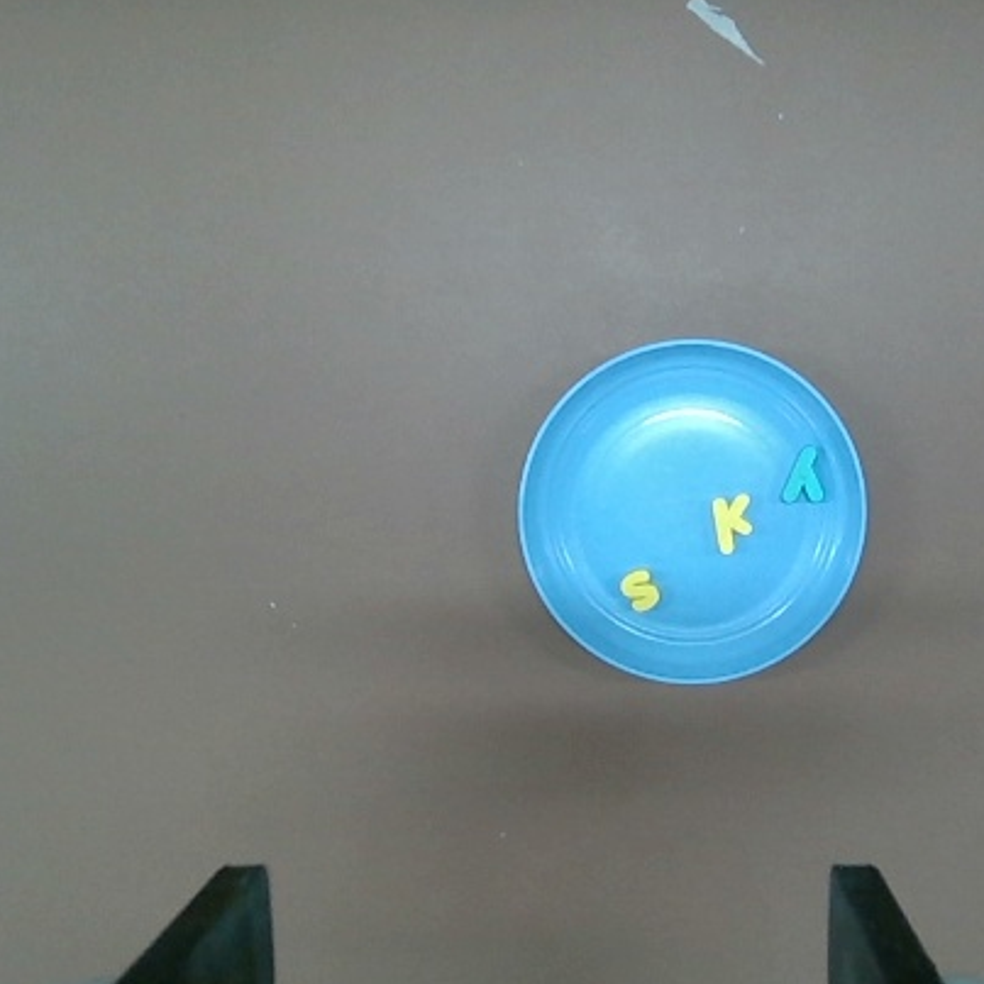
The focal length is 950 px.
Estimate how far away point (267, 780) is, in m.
0.593
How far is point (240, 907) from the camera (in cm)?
13.6
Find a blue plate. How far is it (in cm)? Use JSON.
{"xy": [694, 482], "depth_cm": 55.4}
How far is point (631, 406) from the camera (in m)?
0.547
